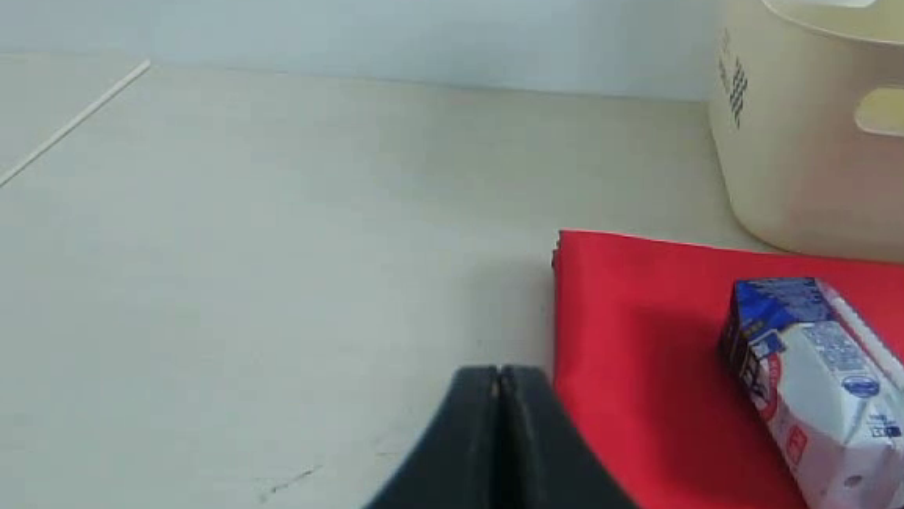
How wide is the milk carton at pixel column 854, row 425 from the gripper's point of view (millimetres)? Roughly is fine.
60
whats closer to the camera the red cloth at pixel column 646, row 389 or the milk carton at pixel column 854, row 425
milk carton
